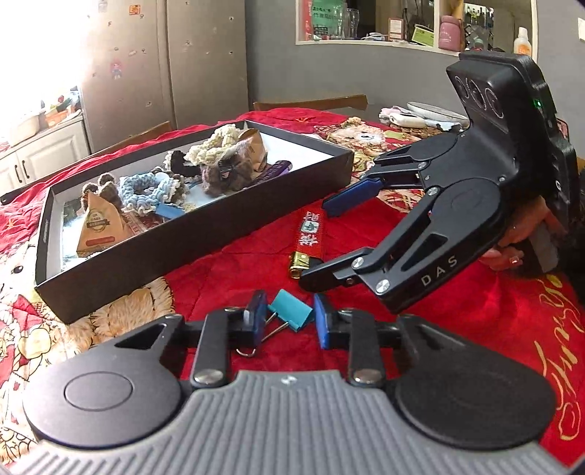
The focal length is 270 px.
Find the distance between the small teal binder clip @ (290,311) and the camera. Answer in centimeters. Number only.

15.5

What's the distance from my viewpoint to the spot at pixel (69,339), in centimeters? Number only.

12.8

How far away from the viewer does the spot at pixel (251,12) sit, in centimeters? Number only.

119.1

Could you estimate how far the spot at pixel (408,149) is from the camera, in centimeters? Number only.

21.1

What distance separates the spot at pixel (225,205) from the camera, in centimeters? Number only.

19.9

